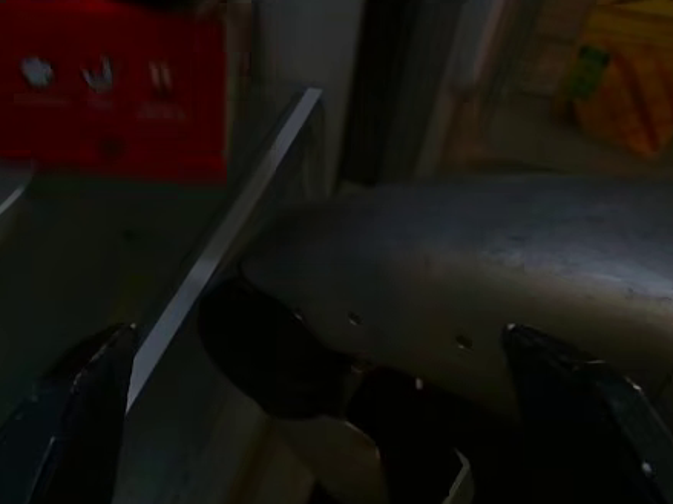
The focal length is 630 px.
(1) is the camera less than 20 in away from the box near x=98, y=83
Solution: Yes
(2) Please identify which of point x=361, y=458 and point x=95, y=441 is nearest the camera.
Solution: point x=95, y=441
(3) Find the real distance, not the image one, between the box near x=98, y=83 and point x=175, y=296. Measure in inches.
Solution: 5.1
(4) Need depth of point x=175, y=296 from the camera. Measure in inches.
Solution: 13.4
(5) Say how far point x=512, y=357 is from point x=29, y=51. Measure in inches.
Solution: 9.0
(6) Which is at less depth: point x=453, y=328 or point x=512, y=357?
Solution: point x=512, y=357
